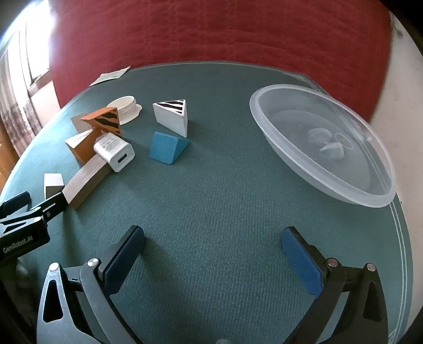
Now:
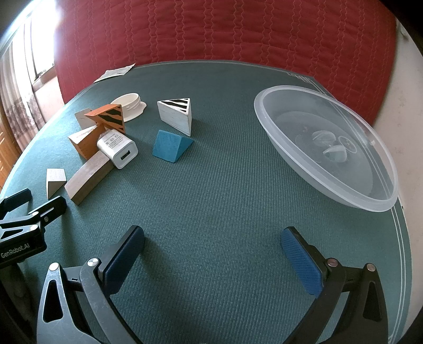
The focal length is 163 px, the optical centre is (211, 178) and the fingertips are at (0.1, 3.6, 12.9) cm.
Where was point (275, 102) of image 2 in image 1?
[271, 101]
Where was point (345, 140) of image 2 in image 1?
[341, 136]
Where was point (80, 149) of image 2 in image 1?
[77, 153]
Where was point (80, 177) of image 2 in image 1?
[77, 182]
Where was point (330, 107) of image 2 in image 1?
[325, 104]
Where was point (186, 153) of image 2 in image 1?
[183, 155]
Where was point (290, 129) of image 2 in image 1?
[285, 127]
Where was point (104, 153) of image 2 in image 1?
[101, 156]
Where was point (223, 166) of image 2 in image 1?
[220, 166]
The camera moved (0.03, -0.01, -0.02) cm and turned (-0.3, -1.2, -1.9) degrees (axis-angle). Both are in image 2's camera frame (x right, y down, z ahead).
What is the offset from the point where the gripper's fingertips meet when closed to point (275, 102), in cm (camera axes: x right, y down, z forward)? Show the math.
Same point in image 1: (271, 101)
Lens distortion: too large to triangulate
Depth ≈ 19.1 cm
Right of the camera ≈ 8.7 cm
Down from the camera ≈ -10.4 cm
Offset = (right, down, depth) - fingertips = (8.7, -10.4, 19.1) - (0.1, 3.6, 12.9) = (8.6, -14.0, 6.2) cm
If I closed now, would that point be between the fingertips? no
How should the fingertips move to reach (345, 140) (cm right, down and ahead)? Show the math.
Same point in image 1: (341, 136)
Lens distortion: too large to triangulate
Depth ≈ 17.8 cm
Right of the camera ≈ 20.1 cm
Down from the camera ≈ -5.8 cm
Offset = (right, down, depth) - fingertips = (20.1, -5.8, 17.8) - (0.1, 3.6, 12.9) = (20.0, -9.4, 4.9) cm
If I closed now, would that point be between the fingertips? no
